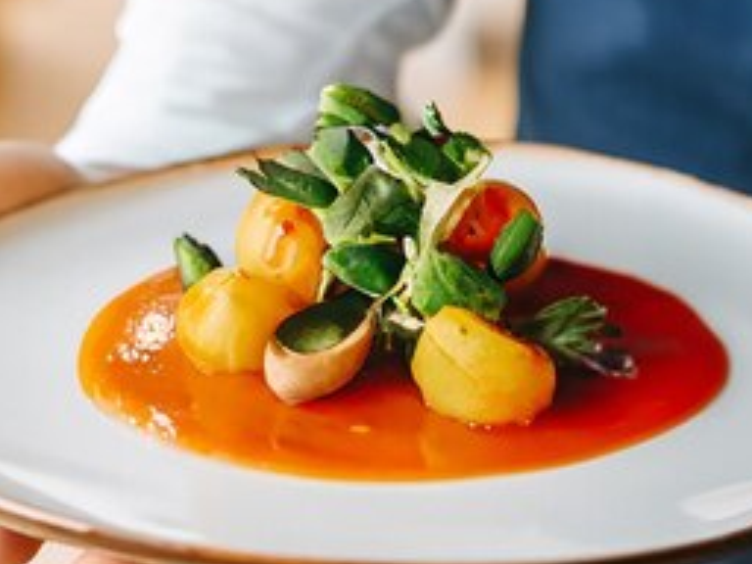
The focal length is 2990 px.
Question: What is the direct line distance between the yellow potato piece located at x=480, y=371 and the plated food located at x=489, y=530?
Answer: Approx. 53 mm

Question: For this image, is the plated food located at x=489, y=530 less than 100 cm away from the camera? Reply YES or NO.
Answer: YES

